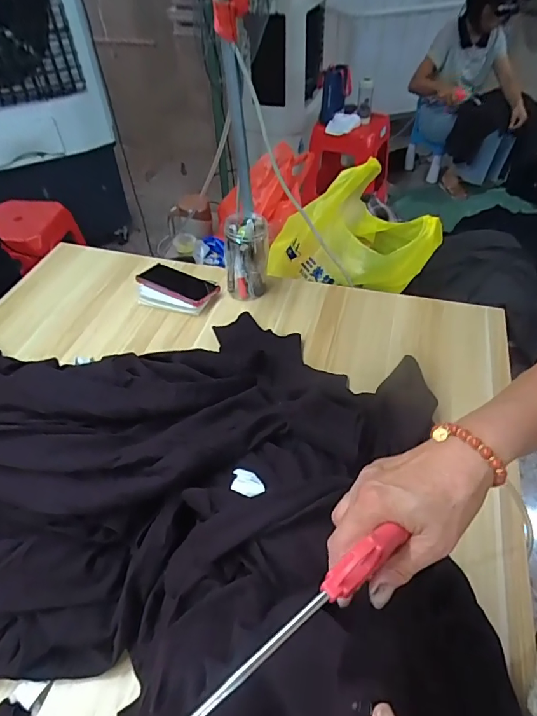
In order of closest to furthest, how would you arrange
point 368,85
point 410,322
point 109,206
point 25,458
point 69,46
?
1. point 25,458
2. point 410,322
3. point 69,46
4. point 368,85
5. point 109,206

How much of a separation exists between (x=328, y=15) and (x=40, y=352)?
2.246 meters

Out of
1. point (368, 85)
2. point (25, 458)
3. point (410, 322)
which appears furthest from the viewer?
point (368, 85)

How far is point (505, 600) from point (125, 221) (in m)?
2.066

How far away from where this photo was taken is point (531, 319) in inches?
40.86

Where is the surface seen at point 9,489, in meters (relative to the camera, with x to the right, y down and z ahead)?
(-0.295, 0.150, 0.494)

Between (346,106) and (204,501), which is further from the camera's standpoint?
(346,106)

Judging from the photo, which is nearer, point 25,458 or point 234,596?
point 234,596

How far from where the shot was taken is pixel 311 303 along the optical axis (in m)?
0.856

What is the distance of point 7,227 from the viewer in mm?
1470

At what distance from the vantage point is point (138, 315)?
87.5 cm

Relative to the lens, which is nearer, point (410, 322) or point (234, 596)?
point (234, 596)

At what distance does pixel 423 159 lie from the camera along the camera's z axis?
252.4 cm

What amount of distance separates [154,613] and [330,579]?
11.29 inches

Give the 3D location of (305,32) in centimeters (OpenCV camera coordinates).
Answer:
(17.4, -151.5, 209.3)

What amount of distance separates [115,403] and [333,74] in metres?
1.793

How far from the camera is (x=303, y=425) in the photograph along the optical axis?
0.522 meters

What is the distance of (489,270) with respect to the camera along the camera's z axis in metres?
1.035

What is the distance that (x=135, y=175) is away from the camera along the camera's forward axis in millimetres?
2389

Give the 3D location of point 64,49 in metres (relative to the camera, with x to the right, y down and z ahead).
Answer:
(-0.714, -1.078, 1.557)

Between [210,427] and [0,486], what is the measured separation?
0.246 metres

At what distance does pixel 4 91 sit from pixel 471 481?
192.5 cm

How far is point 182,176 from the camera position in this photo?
101.59 inches
